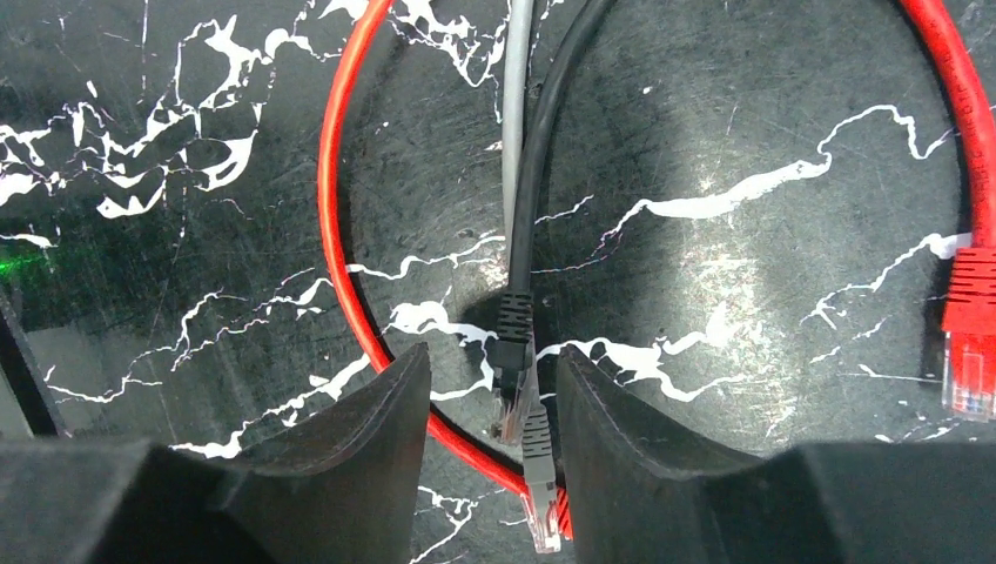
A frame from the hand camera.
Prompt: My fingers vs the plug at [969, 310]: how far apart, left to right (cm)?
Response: Right: 12.6 centimeters

